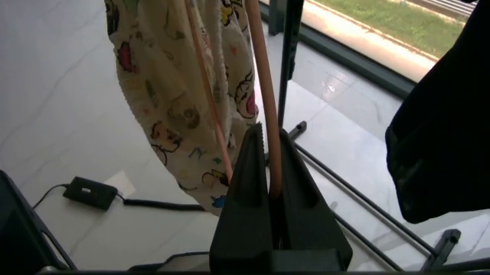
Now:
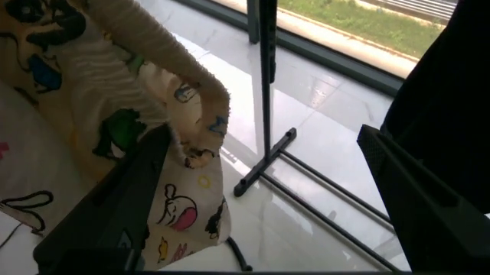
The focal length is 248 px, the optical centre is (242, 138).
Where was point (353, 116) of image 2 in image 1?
[362, 114]
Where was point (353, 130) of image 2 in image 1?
[360, 127]
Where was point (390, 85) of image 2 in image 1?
[401, 88]
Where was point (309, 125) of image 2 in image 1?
[319, 120]
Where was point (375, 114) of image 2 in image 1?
[383, 115]
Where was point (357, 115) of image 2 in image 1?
[366, 114]
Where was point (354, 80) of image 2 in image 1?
[366, 79]
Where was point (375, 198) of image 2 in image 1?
[373, 192]
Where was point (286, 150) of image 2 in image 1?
[296, 141]
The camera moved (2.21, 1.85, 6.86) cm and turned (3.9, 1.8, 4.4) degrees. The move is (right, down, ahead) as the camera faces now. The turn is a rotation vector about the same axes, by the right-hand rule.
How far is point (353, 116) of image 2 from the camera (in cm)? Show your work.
Match in image 1: (362, 114)
Lens distortion: small
Without the rotation = (362, 114) rotated by (-3.9, -1.8, -4.4) degrees = (350, 123)
Parallax in y = 123 - 116 = 7 px, too small to triangulate
Depth by eye ≈ 84.7 cm
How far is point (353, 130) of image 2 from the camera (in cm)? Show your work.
Match in image 1: (360, 127)
Lens distortion: small
Without the rotation = (360, 127) rotated by (-3.9, -1.8, -4.4) degrees = (350, 135)
Parallax in y = 135 - 130 = 5 px, too small to triangulate
Depth by eye ≈ 82.9 cm
